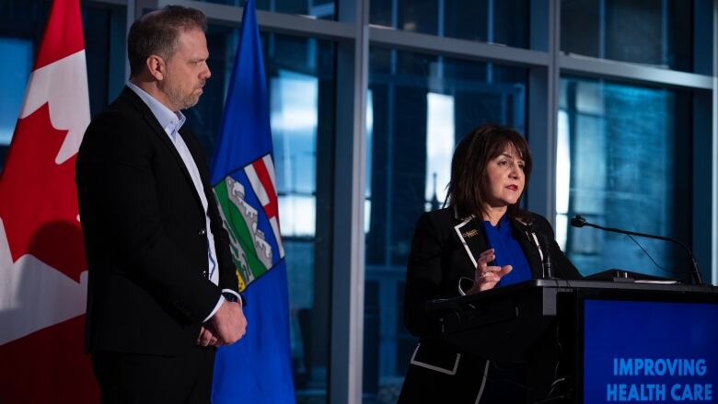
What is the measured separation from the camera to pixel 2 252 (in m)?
6.60

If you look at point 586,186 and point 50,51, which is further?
point 586,186

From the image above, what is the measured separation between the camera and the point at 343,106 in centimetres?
1014

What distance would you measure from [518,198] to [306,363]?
440 centimetres

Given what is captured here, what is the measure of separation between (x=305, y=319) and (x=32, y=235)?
138 inches

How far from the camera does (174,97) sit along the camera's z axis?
463 centimetres

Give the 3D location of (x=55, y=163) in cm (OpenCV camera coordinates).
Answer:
(-108, -14, 685)

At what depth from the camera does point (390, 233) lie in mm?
10568

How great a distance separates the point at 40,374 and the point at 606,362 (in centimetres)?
300

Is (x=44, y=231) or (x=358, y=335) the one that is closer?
(x=44, y=231)

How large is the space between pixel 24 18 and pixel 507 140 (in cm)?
366

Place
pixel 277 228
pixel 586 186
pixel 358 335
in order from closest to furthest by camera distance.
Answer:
pixel 277 228 → pixel 358 335 → pixel 586 186

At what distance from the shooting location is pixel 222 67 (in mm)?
9720

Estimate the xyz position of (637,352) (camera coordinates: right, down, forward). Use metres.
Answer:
(0.60, 0.32, 4.12)

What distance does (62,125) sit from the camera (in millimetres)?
6934

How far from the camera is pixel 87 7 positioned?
9.03 m

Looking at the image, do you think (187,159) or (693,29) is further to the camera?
(693,29)

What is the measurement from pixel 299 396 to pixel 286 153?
1272mm

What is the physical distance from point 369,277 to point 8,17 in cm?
265

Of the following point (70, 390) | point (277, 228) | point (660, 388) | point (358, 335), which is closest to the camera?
point (660, 388)

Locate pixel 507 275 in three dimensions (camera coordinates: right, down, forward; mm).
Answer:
(412, 204, 5330)

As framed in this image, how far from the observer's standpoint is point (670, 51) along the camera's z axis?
1230 cm

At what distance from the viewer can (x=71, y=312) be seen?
672 cm
